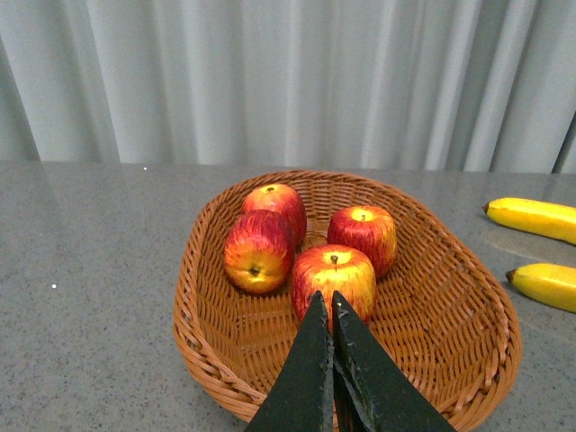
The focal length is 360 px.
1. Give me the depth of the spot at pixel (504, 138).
66.4 cm
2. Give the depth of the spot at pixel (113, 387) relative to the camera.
26.0 cm
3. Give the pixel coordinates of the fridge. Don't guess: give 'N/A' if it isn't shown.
N/A
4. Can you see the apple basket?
yes
